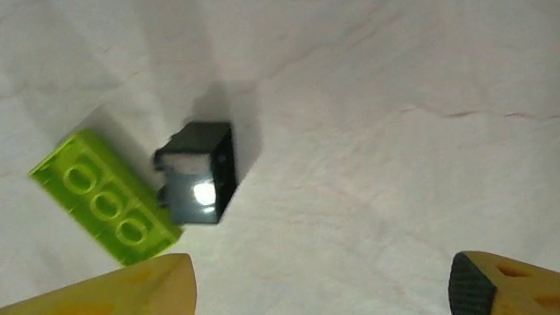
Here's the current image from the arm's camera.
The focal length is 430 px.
If the arm swaps the places of the loose green brick seen at 105,195 and the loose black brick seen at 197,170, which way does the loose green brick seen at 105,195 travel in the image, right or left?
right

If the image is split into two equal columns numbered 0 and 1 from the right, which holds the loose green brick seen at 105,195, column 0 or column 1?
column 1

